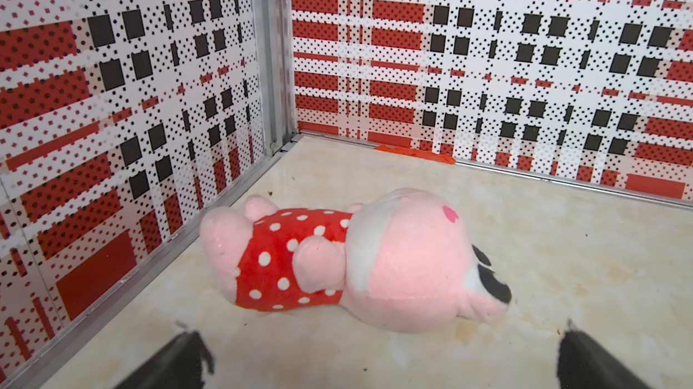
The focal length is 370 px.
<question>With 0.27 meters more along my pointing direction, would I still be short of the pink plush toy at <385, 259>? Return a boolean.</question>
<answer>false</answer>
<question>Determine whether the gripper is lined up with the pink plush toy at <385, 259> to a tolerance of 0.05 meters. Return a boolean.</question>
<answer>false</answer>
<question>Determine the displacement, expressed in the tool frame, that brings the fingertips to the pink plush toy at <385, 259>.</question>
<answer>right: 0.006 meters, then down: 0.075 meters, then forward: 0.112 meters</answer>
